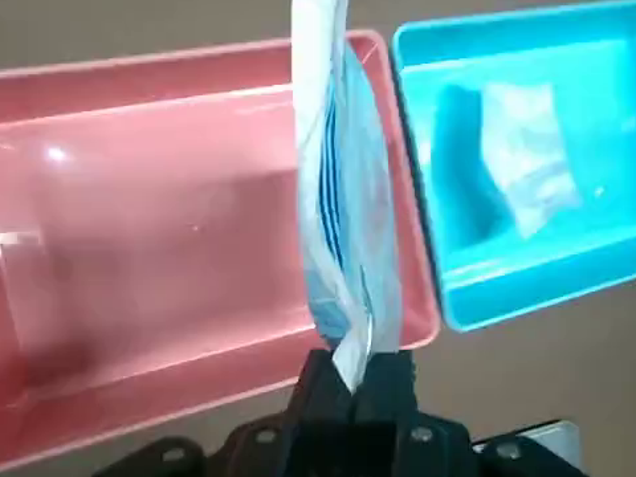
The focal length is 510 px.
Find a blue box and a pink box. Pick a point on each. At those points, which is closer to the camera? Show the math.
Blue box: pixel (574, 278), depth ≈ 47.0 cm
Pink box: pixel (138, 68), depth ≈ 33.6 cm
Comparison: 33.6 < 47.0
Answer: pink box
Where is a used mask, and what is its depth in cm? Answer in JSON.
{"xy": [521, 153], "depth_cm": 49.2}
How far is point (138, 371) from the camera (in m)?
0.420
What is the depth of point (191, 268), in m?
0.431
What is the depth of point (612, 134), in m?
0.557
